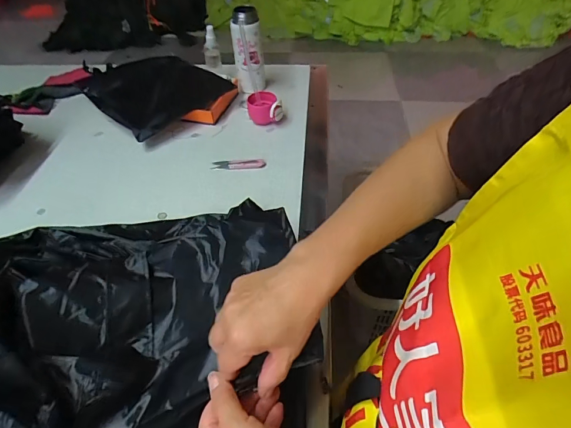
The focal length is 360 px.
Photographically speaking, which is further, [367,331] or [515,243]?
[367,331]

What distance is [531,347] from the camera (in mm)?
169

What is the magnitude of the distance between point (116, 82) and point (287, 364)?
0.888 metres

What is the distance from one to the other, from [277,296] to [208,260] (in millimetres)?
202

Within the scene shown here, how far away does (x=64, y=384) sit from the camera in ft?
1.238

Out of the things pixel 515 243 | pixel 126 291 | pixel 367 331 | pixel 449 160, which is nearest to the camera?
pixel 515 243

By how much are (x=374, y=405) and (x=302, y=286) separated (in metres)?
0.135

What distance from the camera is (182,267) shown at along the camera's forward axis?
1.567ft

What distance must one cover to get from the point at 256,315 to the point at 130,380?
0.208 meters

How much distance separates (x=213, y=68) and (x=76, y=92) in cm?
32.5

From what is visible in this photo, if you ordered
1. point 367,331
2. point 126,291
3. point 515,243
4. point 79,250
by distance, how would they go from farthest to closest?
point 367,331
point 79,250
point 126,291
point 515,243

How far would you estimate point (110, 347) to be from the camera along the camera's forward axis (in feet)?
1.396

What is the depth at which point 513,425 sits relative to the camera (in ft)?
0.504

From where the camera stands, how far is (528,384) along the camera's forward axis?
0.156 meters

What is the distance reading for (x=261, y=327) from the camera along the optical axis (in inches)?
11.13

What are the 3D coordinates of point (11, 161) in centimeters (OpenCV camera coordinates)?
(-59.3, -11.3, 78.2)

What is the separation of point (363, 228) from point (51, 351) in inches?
14.33

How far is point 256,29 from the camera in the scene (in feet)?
2.686

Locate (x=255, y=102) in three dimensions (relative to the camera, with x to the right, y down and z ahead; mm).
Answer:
(-66, -247, 796)

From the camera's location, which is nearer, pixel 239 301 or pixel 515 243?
pixel 515 243

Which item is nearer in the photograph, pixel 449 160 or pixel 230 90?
pixel 449 160

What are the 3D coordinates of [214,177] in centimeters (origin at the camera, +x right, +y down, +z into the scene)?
(-13.6, -6.9, 69.0)

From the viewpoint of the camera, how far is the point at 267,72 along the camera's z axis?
0.942 m
